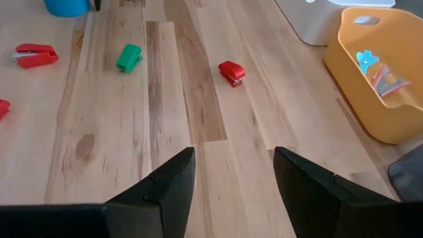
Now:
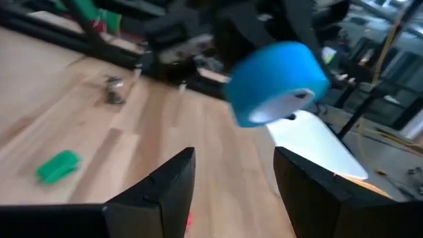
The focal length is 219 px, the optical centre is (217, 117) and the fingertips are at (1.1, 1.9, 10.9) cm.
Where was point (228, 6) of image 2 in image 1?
out of view
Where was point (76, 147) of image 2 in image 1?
[130, 42]
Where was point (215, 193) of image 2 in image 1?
[254, 54]
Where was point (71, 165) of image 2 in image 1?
[138, 54]
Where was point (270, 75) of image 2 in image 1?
out of view
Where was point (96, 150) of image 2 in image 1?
[146, 42]
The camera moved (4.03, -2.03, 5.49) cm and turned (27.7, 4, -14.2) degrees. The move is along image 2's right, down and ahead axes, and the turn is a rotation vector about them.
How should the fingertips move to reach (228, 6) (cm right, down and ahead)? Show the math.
Same point in image 1: out of view, so can't triangulate
Depth ≈ 16.0 cm
Right of the camera = (x − centre x) × depth / focal length = (228 − 217) × 16.0 / 219 = 0.8 cm
Down from the camera = (y − centre y) × depth / focal length = (6 − 117) × 16.0 / 219 = -8.1 cm
From the fingertips = (right, down, depth) − fingertips = (0.8, -8.1, 16.0) − (1.1, 1.9, 10.9) = (-0.3, -10.0, 5.1) cm
Between the fingers? no
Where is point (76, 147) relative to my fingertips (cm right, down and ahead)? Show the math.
Same point in image 1: (130, 42)
Lens distortion: small
With the camera's turn undone = (130, 42) rotated by (-27.7, -4, 14.2) degrees = (126, 129)
Parallax in x = 126 − 76 = 50 px
Pixels from centre = 126 − 217 = -91 px
Depth = (focal length × move right − pixels from centre × move ahead) / parallax = (219 × 4.03 − (-91) × 5.49) / 50 = (882.57 − (-499.59)) / 50 = 1382.16 / 50 = 27.6 cm
Right of the camera ≈ -18.1 cm
Down from the camera ≈ 3.8 cm
From the fingertips = (right, down, depth) − fingertips = (-18.1, 3.8, 27.6) − (1.1, 1.9, 10.9) = (-19.2, 1.9, 16.7) cm
Between the fingers? no
